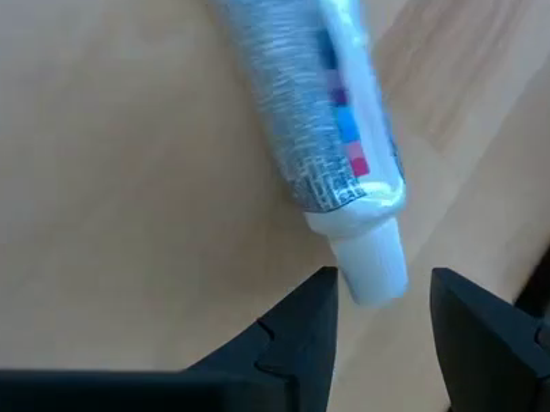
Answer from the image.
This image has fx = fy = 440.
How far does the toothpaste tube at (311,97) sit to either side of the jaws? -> left by 1.7 cm
